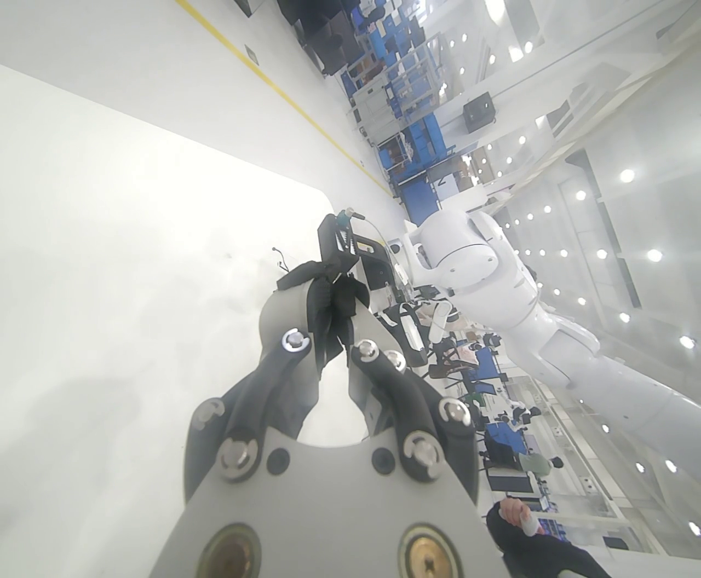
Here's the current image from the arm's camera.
In this picture, how far from the camera is the spot at pixel 312,56? Give it in feet.
approx. 11.7 ft
Which sits further from the lens, the spot at pixel 465,104 or the spot at pixel 87,498?
the spot at pixel 465,104
depth check: the spot at pixel 101,287 vs the spot at pixel 457,24, which is farther
the spot at pixel 457,24
need distance the spot at pixel 457,24 to the spot at pixel 189,55
Give it in feet.
approx. 25.6 ft
Along the viewing direction, how far away is the spot at pixel 122,357? Give it in feet.
approx. 0.7 ft
What's the camera's distance to the spot at pixel 189,55? Give it in feet.
approx. 4.5 ft
How much distance lies between the spot at pixel 101,287 and the spot at pixel 87,498, point to point? Give it in feet.
approx. 0.5 ft
